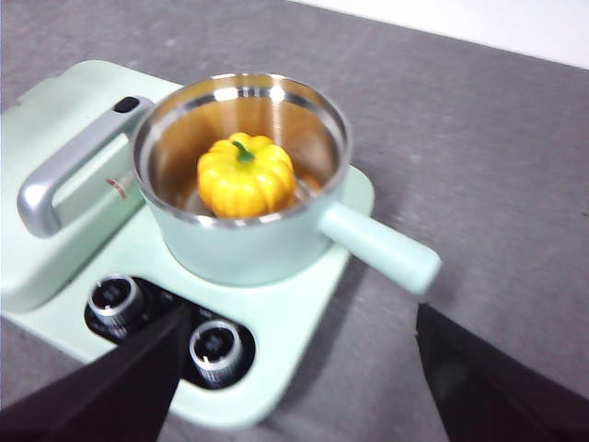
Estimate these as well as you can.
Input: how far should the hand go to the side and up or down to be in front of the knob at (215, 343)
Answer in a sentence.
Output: The offset is 0.058 meters to the left and 0.103 meters down.
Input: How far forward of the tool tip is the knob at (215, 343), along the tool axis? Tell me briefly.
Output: 0.123 meters ahead.
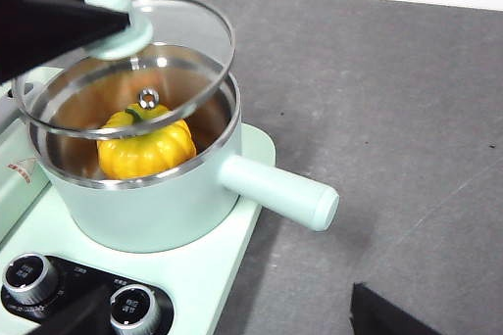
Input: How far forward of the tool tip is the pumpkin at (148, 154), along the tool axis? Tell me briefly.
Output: 0.234 meters ahead.
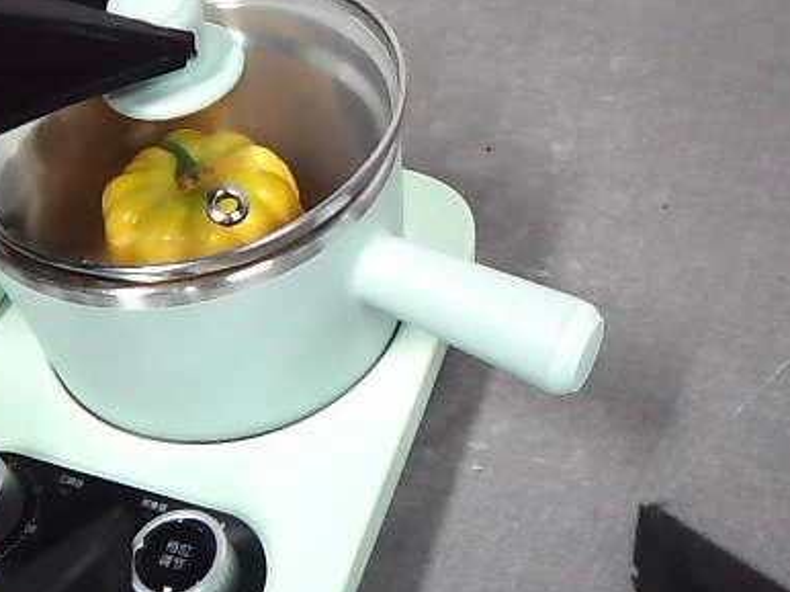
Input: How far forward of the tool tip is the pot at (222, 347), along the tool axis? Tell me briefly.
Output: 0.175 meters ahead.
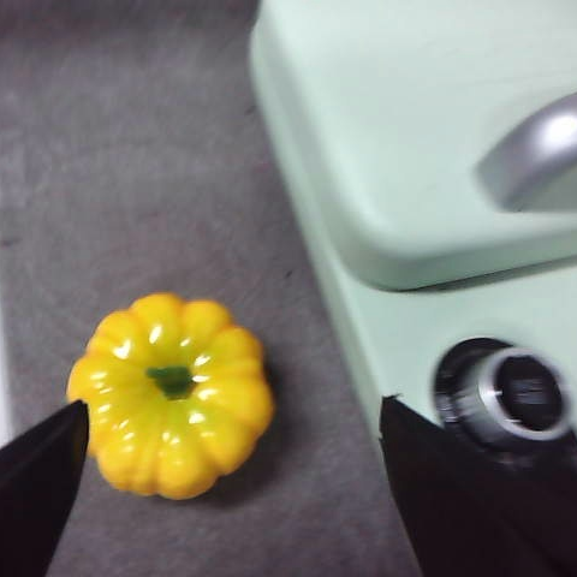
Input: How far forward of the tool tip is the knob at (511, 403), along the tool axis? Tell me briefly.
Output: 0.051 meters ahead.
